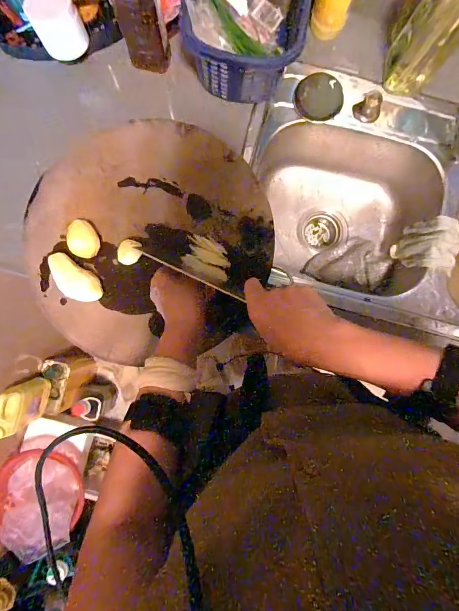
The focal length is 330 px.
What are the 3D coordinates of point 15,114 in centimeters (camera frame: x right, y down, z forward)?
(-39.4, -35.2, 61.6)

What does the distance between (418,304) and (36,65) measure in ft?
2.583

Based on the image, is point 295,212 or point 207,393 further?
point 295,212

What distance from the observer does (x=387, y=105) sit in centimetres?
57.9

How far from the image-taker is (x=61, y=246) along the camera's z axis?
48.9cm

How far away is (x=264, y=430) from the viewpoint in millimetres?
325

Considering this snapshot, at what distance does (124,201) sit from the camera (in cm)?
51.1

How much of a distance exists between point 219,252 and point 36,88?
475mm

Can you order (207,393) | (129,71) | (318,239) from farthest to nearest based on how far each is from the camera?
(318,239), (129,71), (207,393)

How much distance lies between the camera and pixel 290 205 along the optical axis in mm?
709

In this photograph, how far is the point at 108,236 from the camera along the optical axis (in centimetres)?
49.6

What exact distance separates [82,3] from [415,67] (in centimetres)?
53.9

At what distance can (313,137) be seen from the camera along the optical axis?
2.005ft

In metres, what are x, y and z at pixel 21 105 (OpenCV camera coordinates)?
(-0.382, -0.367, 0.614)

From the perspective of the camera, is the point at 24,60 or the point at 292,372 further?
the point at 24,60

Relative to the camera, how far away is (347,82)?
561 mm

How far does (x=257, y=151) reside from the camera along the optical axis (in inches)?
22.47

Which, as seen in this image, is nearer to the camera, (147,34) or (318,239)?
(147,34)

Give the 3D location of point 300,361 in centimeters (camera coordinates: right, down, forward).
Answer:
(7.9, 6.3, 37.1)

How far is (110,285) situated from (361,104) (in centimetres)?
51.9

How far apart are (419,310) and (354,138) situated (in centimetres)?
33.1

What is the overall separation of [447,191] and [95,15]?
2.152 ft

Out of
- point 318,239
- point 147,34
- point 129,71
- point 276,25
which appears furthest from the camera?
point 318,239
